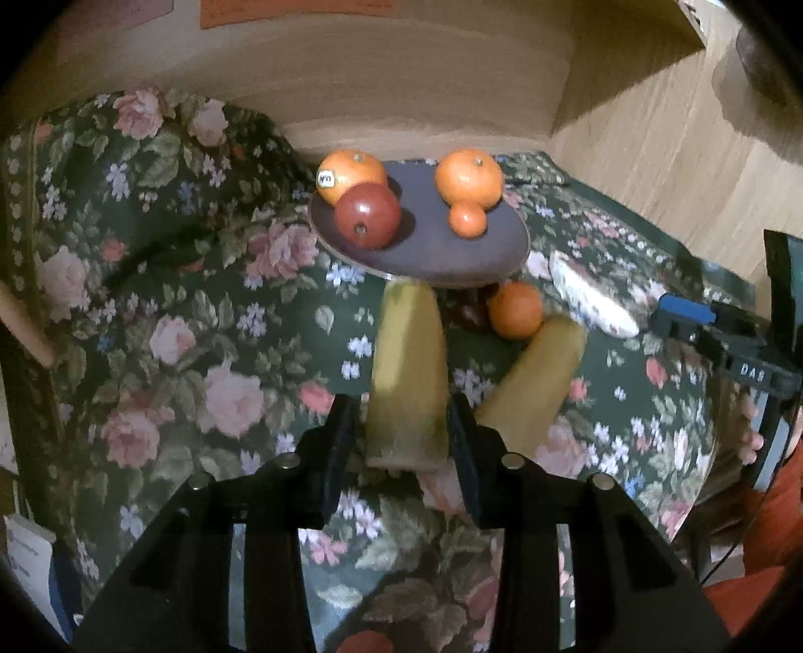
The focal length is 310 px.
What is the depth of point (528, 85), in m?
0.336
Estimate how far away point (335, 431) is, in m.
0.093
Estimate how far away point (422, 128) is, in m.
0.351
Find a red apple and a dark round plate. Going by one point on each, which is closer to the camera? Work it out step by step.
Red apple: at (366, 212), depth: about 20.2 cm
Dark round plate: at (427, 252), depth: about 24.1 cm
Depths: 20.2 < 24.1
Closer: red apple
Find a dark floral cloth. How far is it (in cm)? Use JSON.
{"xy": [163, 250], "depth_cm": 18.8}
